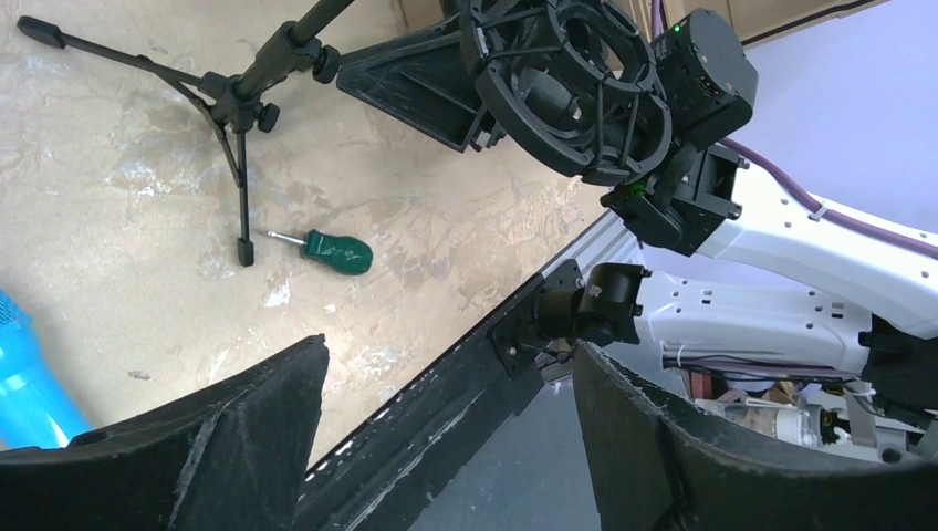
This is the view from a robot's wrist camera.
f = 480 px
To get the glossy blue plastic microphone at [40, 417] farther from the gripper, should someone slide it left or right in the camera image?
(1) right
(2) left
2
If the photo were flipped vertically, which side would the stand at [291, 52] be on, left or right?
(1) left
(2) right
1
